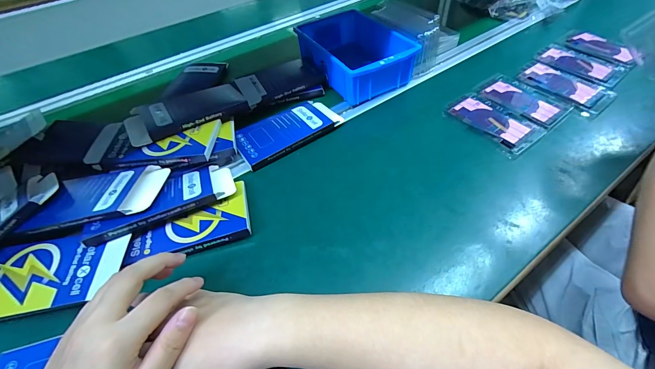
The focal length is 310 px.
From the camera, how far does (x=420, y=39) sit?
47.8 centimetres

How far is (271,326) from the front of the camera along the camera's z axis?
8.84 inches

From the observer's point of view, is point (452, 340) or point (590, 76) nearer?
point (452, 340)

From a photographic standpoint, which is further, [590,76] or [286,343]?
[590,76]

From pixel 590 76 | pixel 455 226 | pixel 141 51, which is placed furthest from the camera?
pixel 141 51

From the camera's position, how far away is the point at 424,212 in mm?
357

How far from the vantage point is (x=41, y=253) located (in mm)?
323

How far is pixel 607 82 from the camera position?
1.545 ft

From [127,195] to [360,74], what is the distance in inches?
13.12

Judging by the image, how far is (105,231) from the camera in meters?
0.319

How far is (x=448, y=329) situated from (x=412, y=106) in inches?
13.51

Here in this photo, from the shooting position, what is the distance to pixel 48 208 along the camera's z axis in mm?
341

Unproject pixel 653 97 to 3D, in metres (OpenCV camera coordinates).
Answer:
(0.480, -0.128, 0.439)

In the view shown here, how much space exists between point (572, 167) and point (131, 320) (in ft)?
1.613

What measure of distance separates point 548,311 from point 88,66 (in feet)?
3.818

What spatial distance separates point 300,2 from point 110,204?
87.0 cm

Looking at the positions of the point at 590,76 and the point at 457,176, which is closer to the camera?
the point at 457,176

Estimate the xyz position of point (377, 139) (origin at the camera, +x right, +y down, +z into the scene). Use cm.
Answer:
(7.1, -6.4, 43.3)

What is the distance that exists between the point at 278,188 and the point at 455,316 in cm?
24.8

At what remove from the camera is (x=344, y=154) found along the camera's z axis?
0.424 meters

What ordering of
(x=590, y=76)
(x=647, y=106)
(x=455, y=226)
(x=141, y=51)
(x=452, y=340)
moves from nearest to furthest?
1. (x=452, y=340)
2. (x=455, y=226)
3. (x=647, y=106)
4. (x=590, y=76)
5. (x=141, y=51)

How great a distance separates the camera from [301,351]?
217 mm

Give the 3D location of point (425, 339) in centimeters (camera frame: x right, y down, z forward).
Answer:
(7.0, 11.0, 21.9)
